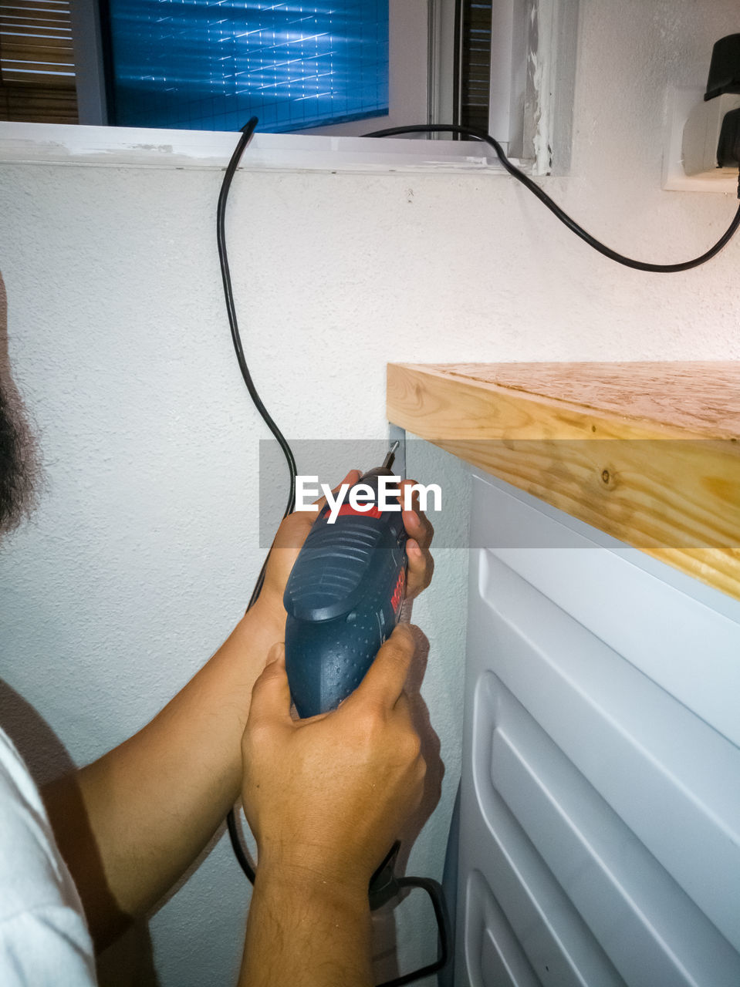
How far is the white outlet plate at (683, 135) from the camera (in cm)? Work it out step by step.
Opposite edges: (698, 90), (698, 192)
Actual size: about 11.0 cm
Size in pixels = 192 - 90 = 102 px
Focal length: about 610 px
Distance from the camera = focal length * actual size / size in pixels = 610 * 11.0 / 102 = 65.8 cm
